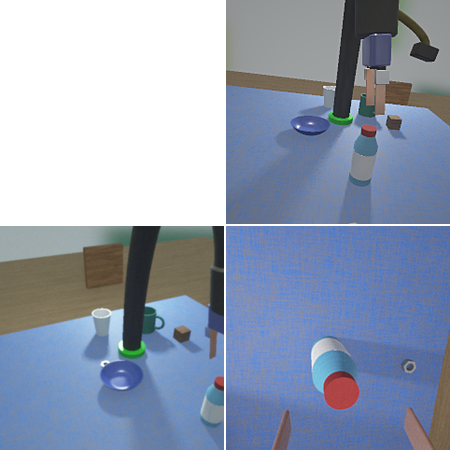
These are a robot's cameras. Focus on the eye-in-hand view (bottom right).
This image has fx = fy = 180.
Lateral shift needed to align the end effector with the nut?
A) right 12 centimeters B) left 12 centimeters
A) right 12 centimeters
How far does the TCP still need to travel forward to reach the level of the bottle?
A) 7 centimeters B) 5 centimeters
B) 5 centimeters
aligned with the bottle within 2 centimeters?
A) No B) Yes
B) Yes
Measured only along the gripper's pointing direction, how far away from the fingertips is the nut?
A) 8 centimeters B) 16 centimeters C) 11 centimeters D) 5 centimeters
B) 16 centimeters
